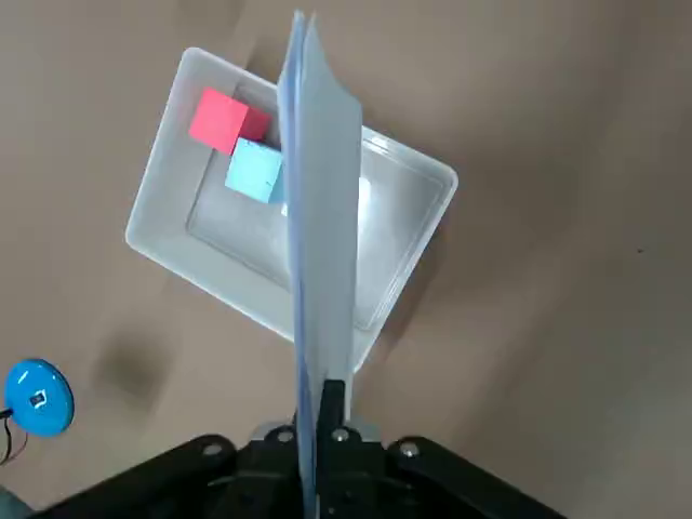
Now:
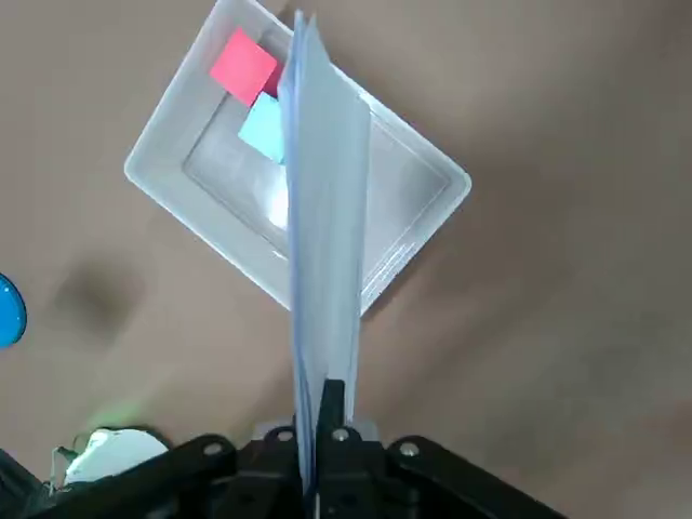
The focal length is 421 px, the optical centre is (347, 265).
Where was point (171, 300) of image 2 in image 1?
[198, 359]
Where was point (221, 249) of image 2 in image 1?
[226, 298]
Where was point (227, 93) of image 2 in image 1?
[213, 150]
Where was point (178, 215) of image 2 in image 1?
[181, 273]
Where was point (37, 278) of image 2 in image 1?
[76, 360]
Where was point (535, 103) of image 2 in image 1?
[514, 85]
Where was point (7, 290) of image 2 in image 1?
[53, 378]
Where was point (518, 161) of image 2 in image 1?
[511, 148]
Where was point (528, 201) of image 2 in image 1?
[532, 187]
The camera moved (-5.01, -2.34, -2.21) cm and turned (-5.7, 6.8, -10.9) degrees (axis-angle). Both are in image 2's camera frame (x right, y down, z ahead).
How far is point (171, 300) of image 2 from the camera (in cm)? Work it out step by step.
In image 1: (198, 359)
Lens distortion: small
Without the rotation = (198, 359) rotated by (5.7, -6.8, 10.9) degrees = (130, 284)
Shift in x = 130 - 171 = -41 px
Pixels from centre = 130 - 347 = -217 px
Depth = (focal length · move right - pixels from centre · move ahead) / shift = (421 · (-5.01) - (-217) · (-2.21)) / (-41) = (-2109.21 - 479.57) / (-41) = -2588.78 / (-41) = 63.1 cm
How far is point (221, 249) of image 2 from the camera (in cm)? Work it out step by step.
In image 1: (226, 298)
Lens distortion: small
Without the rotation = (226, 298) rotated by (5.7, -6.8, 10.9) degrees = (170, 227)
Shift in x = 170 - 221 = -51 px
Pixels from centre = 170 - 347 = -177 px
Depth = (focal length · move right - pixels from centre · move ahead) / shift = (421 · (-5.01) - (-177) · (-2.21)) / (-51) = (-2109.21 - 391.17) / (-51) = -2500.38 / (-51) = 49.0 cm
